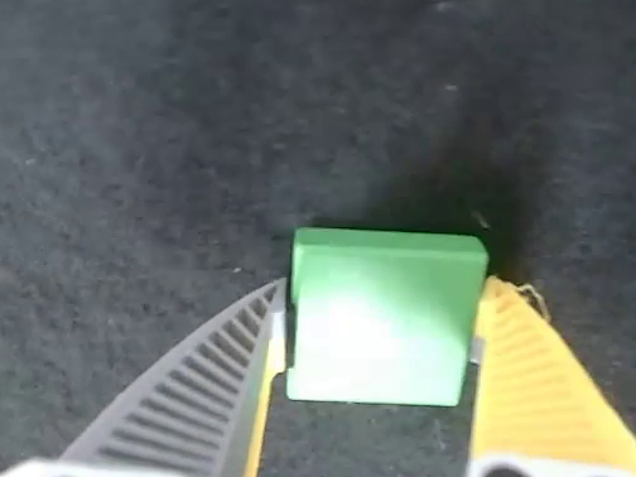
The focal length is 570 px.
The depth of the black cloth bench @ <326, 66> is 13 centimetres.
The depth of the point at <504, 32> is 11 centimetres.
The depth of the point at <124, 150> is 14 centimetres.
